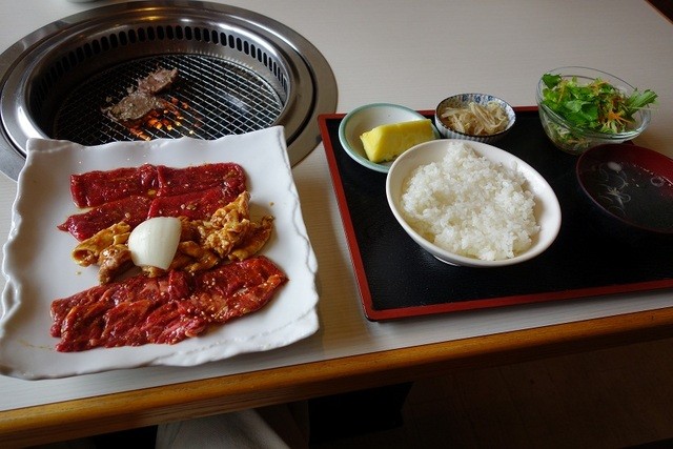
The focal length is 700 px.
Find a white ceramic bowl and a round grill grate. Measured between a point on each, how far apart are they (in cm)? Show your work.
White ceramic bowl: pixel (495, 156), depth ≈ 58.8 cm
Round grill grate: pixel (188, 97), depth ≈ 71.1 cm
Offset across the image ≈ 29.3 cm
Depth offset = 71.1 - 58.8 = 12.3 cm
Straight-line distance = sqrt(offset across the image^2 + depth offset^2) = sqrt(29.3^2 + 12.3^2) = 31.8 cm
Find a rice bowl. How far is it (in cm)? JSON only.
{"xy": [472, 204], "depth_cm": 55.3}
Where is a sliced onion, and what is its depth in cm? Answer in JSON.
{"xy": [155, 242], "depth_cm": 49.3}
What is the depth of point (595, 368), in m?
0.924
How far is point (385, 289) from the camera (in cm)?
51.0
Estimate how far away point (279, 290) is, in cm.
48.8
